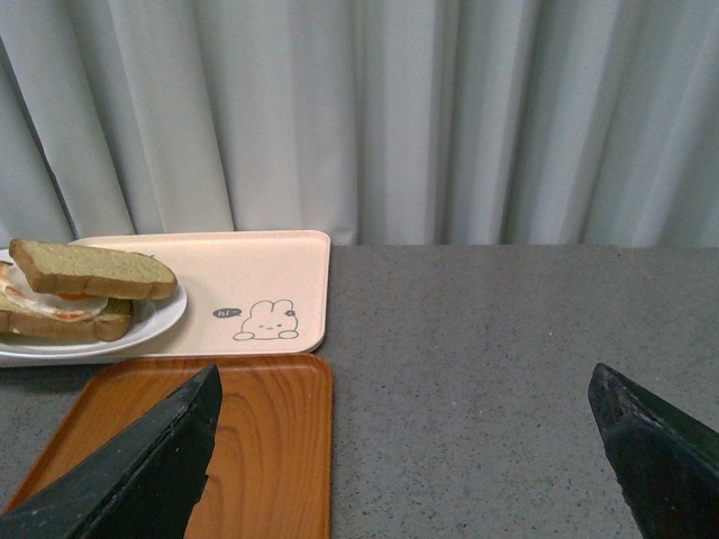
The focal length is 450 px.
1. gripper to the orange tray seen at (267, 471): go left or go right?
left
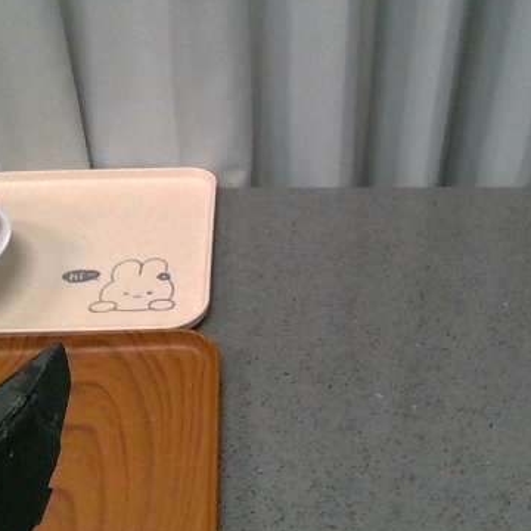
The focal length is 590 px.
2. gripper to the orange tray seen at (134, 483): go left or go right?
left
